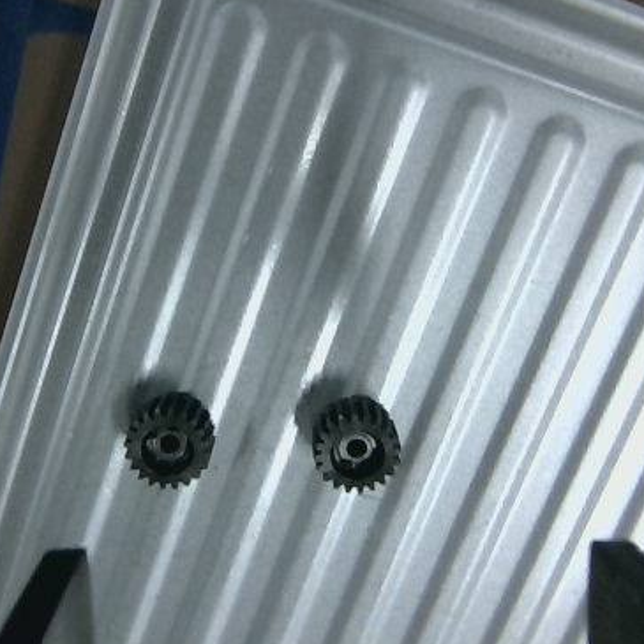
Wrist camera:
Side to side, the width of the smaller black gear at pixel (170, 440) is about 22 millimetres.
From the ribbed metal tray at pixel (373, 157) to the smaller black gear at pixel (170, 440) it is 87 millimetres.
The ribbed metal tray appears at a camera distance of 199 millimetres.
